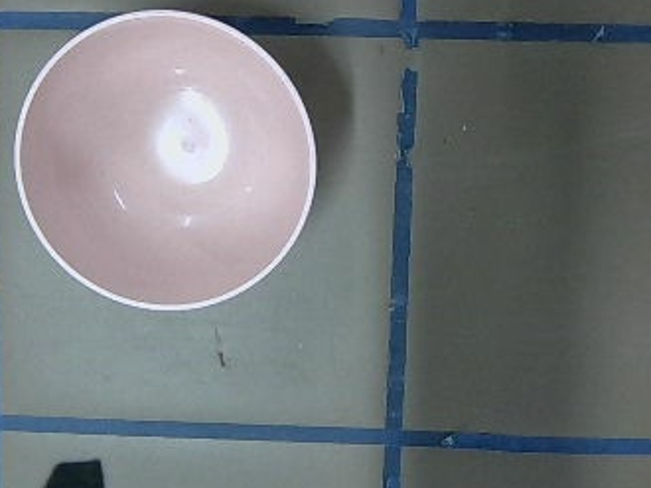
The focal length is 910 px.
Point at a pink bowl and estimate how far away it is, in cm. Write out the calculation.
Location: (164, 155)
Edge pixels: (14, 160), (314, 160)
Apparent span = 314 − 14 = 300 px
Real span ≈ 15.3 cm
Distance from the camera = focal length × real span / apparent span = 910 × 15.3 / 300 = 46.4 cm
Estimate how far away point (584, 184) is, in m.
0.51
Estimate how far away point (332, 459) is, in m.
0.54
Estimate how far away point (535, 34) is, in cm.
50.4
